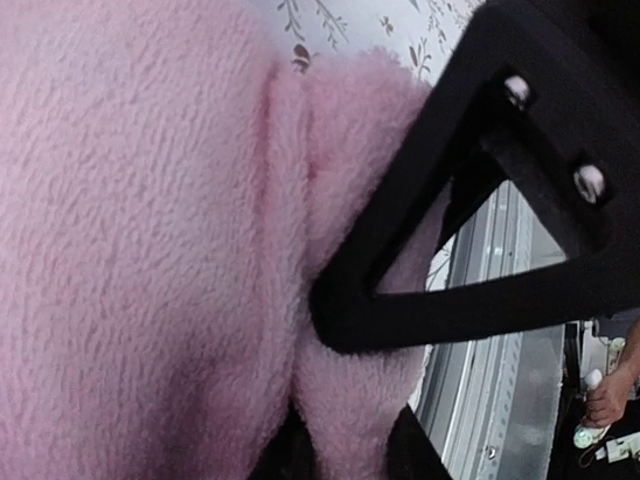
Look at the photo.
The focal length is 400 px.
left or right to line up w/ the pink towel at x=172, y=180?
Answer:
Left
